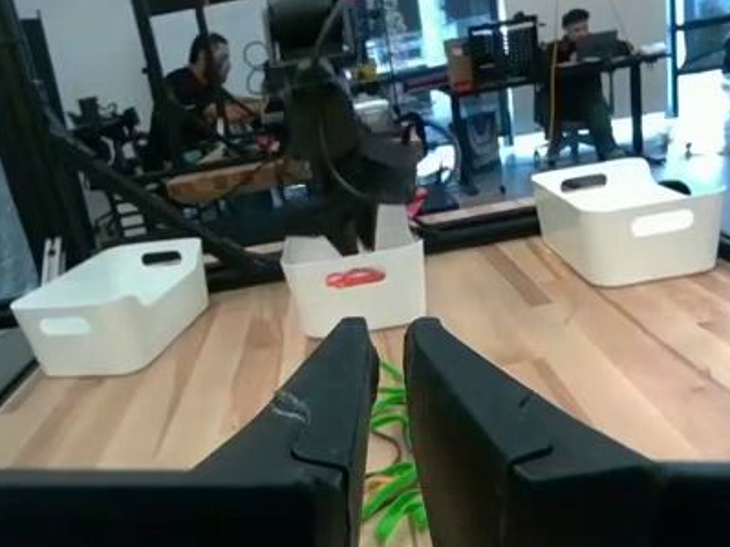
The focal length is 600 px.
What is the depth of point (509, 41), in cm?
346.0
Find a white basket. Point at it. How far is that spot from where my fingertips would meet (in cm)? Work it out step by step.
Where the fingertips would meet: at (398, 353), depth ≈ 10.9 cm
White basket: at (105, 317), depth ≈ 56.8 cm
Ahead = object depth − fingertip depth = 56.8 − 10.9 = 45.9 cm
Right of the fingertips ≈ -23.5 cm
Down from the fingertips ≈ 4.4 cm
Straight-line distance = √(ahead² + right² + down²) = √(45.9² + (-23.5)² + 4.4²) = 51.8 cm
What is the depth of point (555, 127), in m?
3.551
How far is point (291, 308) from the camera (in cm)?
67.9
